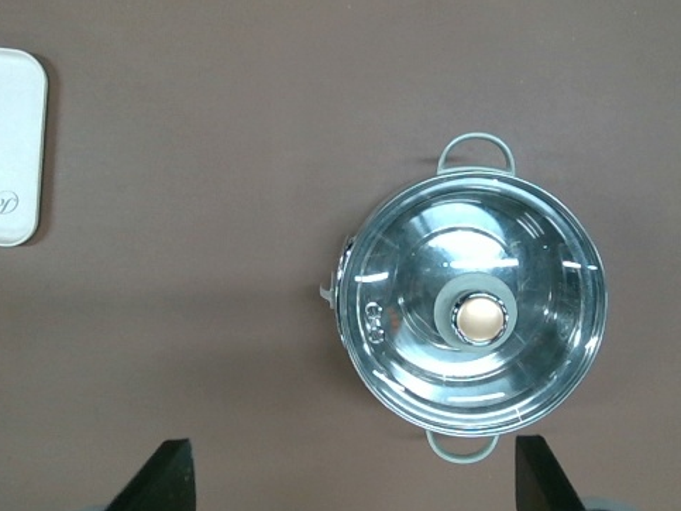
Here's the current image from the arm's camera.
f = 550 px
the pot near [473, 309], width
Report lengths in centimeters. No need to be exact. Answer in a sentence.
The width of the pot near [473, 309] is 24 cm.
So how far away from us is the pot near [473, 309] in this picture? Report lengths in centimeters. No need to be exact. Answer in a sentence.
The z-distance from the camera to the pot near [473, 309] is 45 cm.
